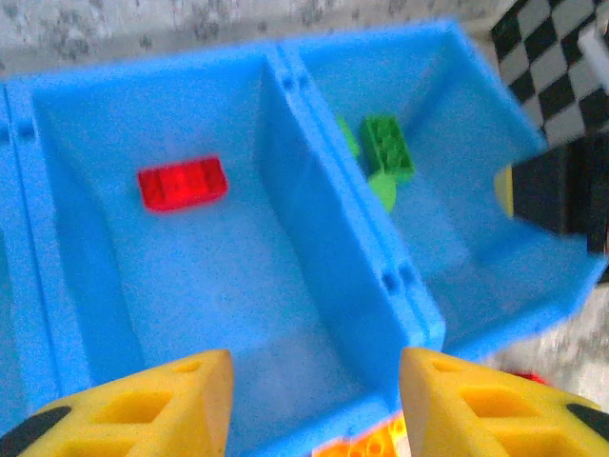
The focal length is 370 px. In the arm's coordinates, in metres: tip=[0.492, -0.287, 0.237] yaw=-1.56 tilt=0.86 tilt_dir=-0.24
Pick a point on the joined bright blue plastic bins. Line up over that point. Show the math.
Joined bright blue plastic bins: pixel (285, 190)
Spot straight below the gripper: (240, 375)
Gap right in the picture ≈ 0.021 m
Gap up in the picture ≈ 0.128 m
Picture right, in the arm's axes = (cos(yaw), sin(yaw)) = (cos(-1.56), sin(-1.56)) = (0.011, -1.000)
Picture up, in the arm's axes = (-sin(yaw), cos(yaw)) = (1.000, 0.011)
Move = gap right × picture right + gap up × picture up = 0.021 × (0.011, -1.000) + 0.128 × (1.000, 0.011) = (0.128, -0.020) m
New position = tip + move = (0.492, -0.287) + (0.128, -0.020) = (0.620, -0.307) m
Distance to move = √(0.128² + (-0.020)²) = 0.130 m
Already lined up (within 0.02 m)? 0.130 ≥ 0.02, so no
